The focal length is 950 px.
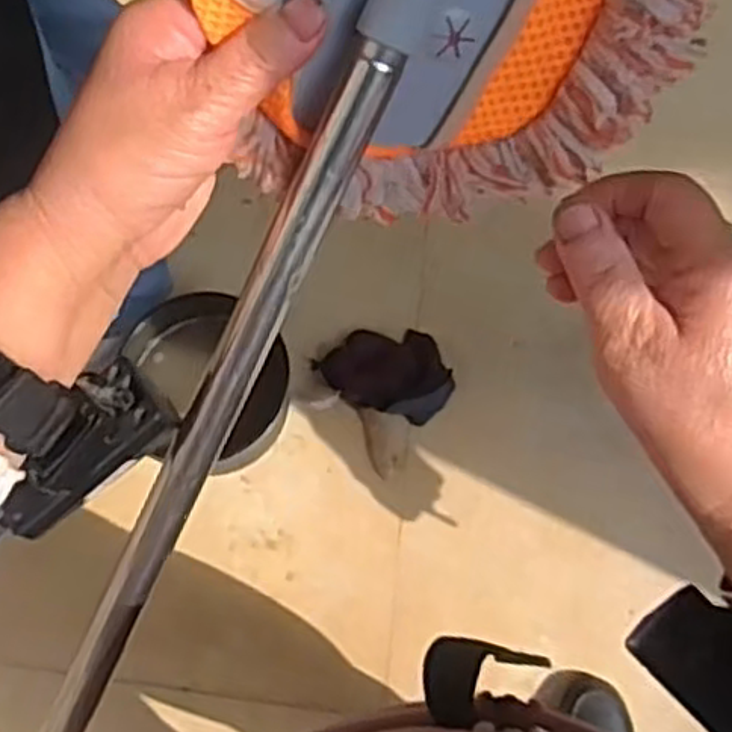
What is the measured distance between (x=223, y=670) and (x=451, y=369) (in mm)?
444

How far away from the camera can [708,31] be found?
1457 millimetres

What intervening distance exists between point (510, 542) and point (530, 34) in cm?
92.3

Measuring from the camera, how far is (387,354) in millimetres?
1204

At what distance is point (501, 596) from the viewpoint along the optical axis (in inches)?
45.01

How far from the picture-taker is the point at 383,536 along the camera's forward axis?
3.813ft

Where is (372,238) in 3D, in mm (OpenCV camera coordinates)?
(6, -166, 1204)

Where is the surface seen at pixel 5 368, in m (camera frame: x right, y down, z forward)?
(-0.110, 0.000, 0.285)

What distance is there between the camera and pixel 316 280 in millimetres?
1212

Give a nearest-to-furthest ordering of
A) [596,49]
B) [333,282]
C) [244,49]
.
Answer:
1. [244,49]
2. [596,49]
3. [333,282]

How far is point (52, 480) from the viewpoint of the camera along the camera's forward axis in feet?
1.054

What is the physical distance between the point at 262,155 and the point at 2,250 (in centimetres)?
9.0

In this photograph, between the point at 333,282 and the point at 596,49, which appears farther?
the point at 333,282

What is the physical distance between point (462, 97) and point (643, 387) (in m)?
0.113

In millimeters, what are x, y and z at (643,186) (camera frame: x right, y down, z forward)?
(94, -62, 326)

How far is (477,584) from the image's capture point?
114.8cm

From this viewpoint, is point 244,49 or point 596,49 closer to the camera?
point 244,49

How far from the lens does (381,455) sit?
119.0 cm

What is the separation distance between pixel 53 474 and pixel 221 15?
0.532ft

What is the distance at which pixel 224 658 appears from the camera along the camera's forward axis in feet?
3.725

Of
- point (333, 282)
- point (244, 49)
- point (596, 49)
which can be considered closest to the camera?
point (244, 49)

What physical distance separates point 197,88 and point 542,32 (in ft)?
0.391
